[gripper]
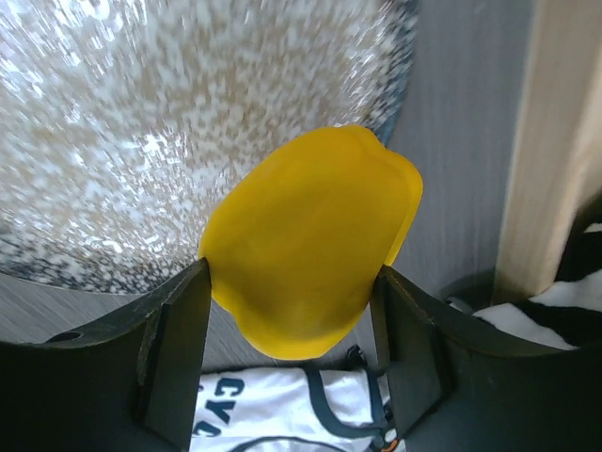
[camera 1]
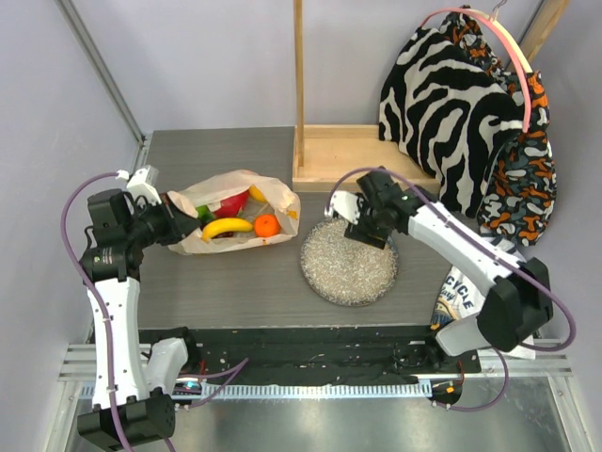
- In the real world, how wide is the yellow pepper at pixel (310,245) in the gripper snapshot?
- ~64 mm
